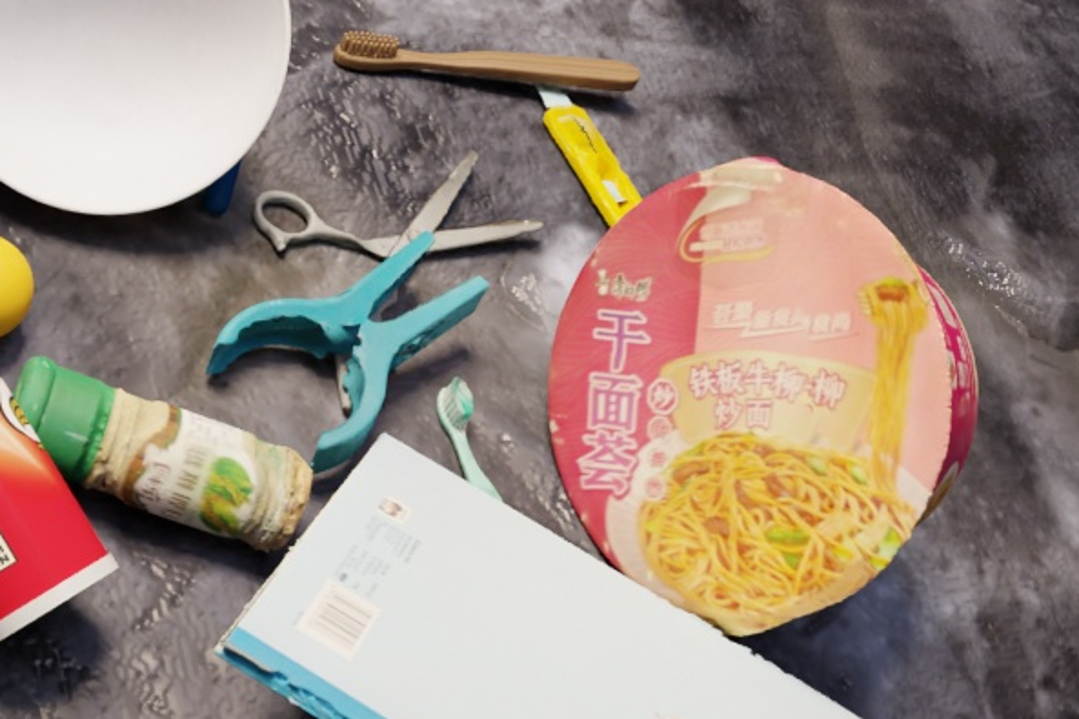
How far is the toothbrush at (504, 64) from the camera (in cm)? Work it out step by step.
Edges: (334, 48), (640, 75)
Physical span across the line of sight ≈ 15.2 cm
Span in pixels = √((640 - 334)² + (75 - 48)²) = 307 px
Focal length ≈ 1670 px
Distance from the camera = focal length × physical span / span in pixels = 1670 × 15.2 / 307 = 82.7 cm
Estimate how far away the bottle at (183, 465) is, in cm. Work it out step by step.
Edges: (16, 405), (305, 510)
Physical span across the line of sight ≈ 11.2 cm
Span in pixels = √((305 - 16)² + (510 - 405)²) = 307 px
Distance from the camera = focal length × physical span / span in pixels = 1670 × 11.2 / 307 = 60.9 cm
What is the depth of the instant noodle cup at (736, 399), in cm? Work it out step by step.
Edges: (754, 158), (754, 634)
Physical span across the line of sight ≈ 19.3 cm
Span in pixels = 634 - 158 = 476 px
Distance from the camera = focal length × physical span / span in pixels = 1670 × 19.3 / 476 = 67.7 cm
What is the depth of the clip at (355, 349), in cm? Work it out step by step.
Edges: (483, 278), (314, 473)
Physical span across the line of sight ≈ 10.3 cm
Span in pixels = √((483 - 314)² + (473 - 278)²) = 258 px
Distance from the camera = focal length × physical span / span in pixels = 1670 × 10.3 / 258 = 66.7 cm
